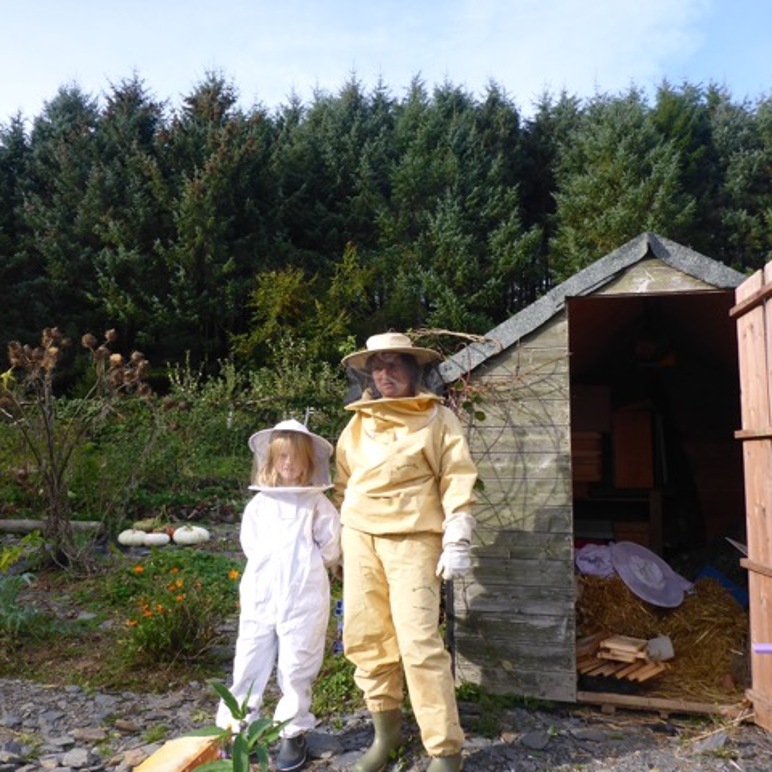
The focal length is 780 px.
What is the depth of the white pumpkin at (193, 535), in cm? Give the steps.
Edge pixels: (171, 536), (210, 536)
Physical span ~ 39.4 cm
Apparent span = 210 - 171 = 39 px
Distance from the camera = focal length * physical span / apparent span = 780 * 39.4 / 39 = 788.0 cm
